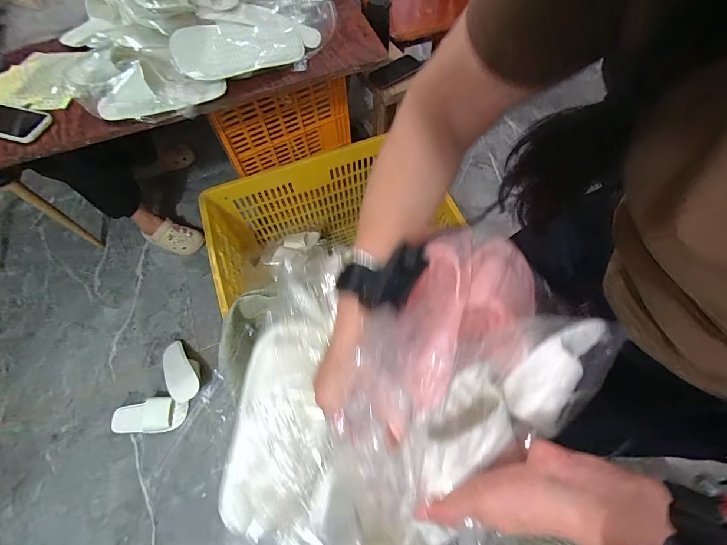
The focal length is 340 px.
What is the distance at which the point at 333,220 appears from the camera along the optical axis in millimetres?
1296

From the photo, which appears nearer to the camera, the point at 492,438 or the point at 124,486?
the point at 492,438

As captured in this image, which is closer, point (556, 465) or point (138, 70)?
point (556, 465)

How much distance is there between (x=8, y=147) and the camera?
2.360 ft

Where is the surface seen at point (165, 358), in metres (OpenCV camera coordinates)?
(-0.687, 0.298, 1.175)

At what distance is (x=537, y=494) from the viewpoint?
249 millimetres

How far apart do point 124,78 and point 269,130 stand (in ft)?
1.346

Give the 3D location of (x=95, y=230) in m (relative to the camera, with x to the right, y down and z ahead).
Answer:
(-1.199, -0.190, 1.514)

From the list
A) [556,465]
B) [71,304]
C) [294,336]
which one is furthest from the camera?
[71,304]

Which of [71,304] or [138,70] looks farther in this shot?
[71,304]

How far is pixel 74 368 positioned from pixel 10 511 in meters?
0.413

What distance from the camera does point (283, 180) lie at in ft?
3.449

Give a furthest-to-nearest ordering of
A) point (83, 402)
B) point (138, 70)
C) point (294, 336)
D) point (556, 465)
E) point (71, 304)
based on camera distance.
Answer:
1. point (71, 304)
2. point (83, 402)
3. point (138, 70)
4. point (294, 336)
5. point (556, 465)

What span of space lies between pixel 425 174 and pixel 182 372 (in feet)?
3.628

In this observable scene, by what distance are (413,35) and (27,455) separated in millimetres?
1989

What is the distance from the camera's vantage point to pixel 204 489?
1005 millimetres

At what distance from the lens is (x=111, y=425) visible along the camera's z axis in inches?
42.76

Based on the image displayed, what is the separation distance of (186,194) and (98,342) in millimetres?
697

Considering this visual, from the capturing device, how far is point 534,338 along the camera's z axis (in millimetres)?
323

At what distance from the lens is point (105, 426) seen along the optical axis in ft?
3.589

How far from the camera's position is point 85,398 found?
3.711ft

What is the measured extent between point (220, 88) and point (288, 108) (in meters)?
0.306

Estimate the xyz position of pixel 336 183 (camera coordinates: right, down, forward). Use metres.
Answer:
(-0.093, -0.302, 1.150)
